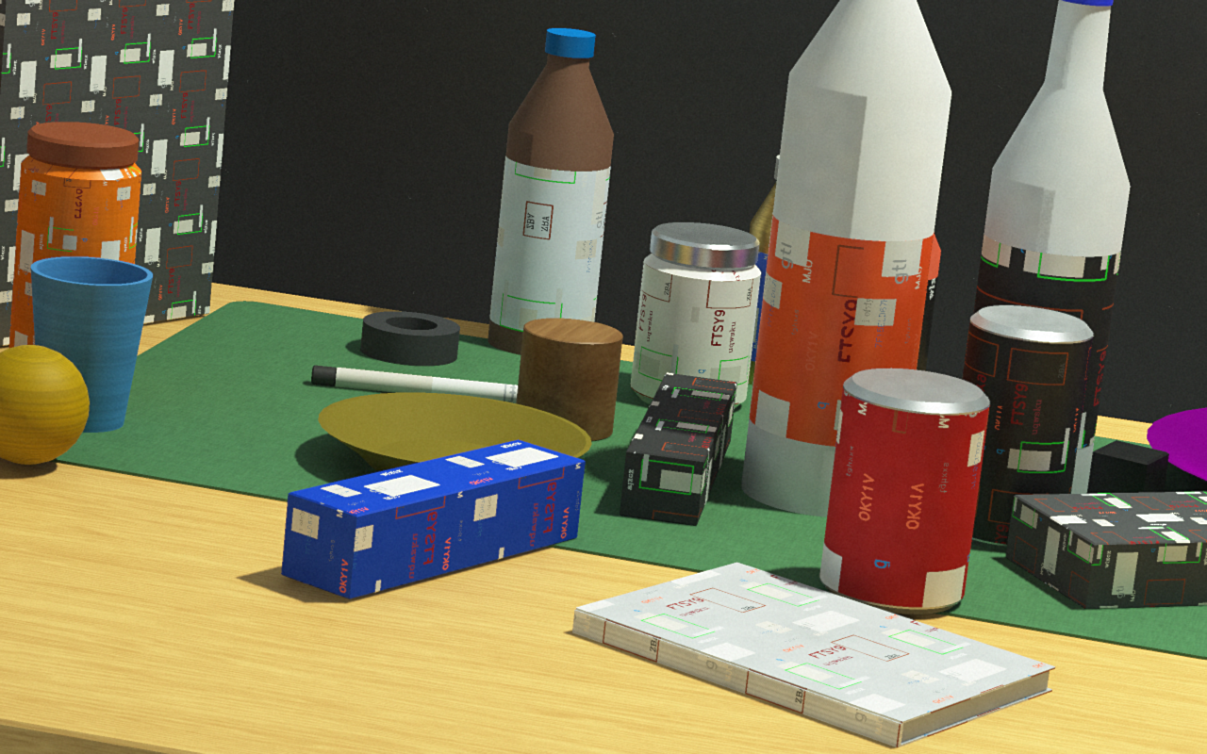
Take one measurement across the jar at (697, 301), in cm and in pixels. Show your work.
Actual size ~ 9.3 cm
Endpoints: (690, 375), (706, 224)
Size in pixels = sqrt((706 - 690)**2 + (375 - 224)**2) = 152 px
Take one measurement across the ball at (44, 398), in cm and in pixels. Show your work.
Actual size ~ 6.0 cm
Endpoints: (44, 347), (44, 461)
Size in pixels = 461 - 347 = 114 px
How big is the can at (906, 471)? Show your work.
Actual size ~ 12.4 cm
Endpoints: (889, 612), (919, 371)
Size in pixels = sqrt((919 - 889)**2 + (612 - 371)**2) = 243 px
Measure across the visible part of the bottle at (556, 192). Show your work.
Actual size ~ 6.4 cm
Endpoints: (503, 187), (606, 198)
Size in pixels = sqrt((606 - 503)**2 + (198 - 187)**2) = 104 px
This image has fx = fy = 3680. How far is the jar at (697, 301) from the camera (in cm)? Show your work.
Depth = focal length * actual size / size in pixels = 3680 * 9.3 / 152 = 225.2 cm
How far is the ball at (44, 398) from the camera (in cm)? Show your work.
Depth = focal length * actual size / size in pixels = 3680 * 6.0 / 114 = 193.7 cm
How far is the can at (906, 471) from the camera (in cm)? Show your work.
Depth = focal length * actual size / size in pixels = 3680 * 12.4 / 243 = 187.8 cm
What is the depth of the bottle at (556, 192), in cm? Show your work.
Depth = focal length * actual size / size in pixels = 3680 * 6.4 / 104 = 226.5 cm
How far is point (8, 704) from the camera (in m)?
1.59
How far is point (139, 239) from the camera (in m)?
2.24
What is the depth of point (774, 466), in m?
2.00
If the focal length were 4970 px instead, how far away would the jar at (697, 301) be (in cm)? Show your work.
Depth = focal length * actual size / size in pixels = 4970 * 9.3 / 152 = 304.1 cm
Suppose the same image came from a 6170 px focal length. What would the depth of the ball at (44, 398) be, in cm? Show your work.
Depth = focal length * actual size / size in pixels = 6170 * 6.0 / 114 = 324.7 cm
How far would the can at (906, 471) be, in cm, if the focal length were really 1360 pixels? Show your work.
Depth = focal length * actual size / size in pixels = 1360 * 12.4 / 243 = 69.4 cm
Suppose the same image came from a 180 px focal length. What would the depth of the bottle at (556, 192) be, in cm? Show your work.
Depth = focal length * actual size / size in pixels = 180 * 6.4 / 104 = 11.1 cm
